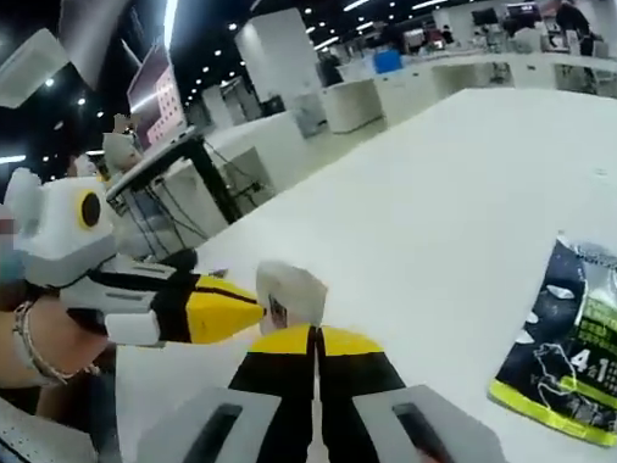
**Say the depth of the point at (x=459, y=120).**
about 492 mm

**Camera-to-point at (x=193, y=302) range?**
about 136 mm

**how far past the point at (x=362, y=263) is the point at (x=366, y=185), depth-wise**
about 130 mm

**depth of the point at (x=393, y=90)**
about 2315 mm

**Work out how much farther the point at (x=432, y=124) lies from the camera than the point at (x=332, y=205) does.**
about 140 mm

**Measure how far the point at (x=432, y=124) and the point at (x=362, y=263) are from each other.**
about 448 mm

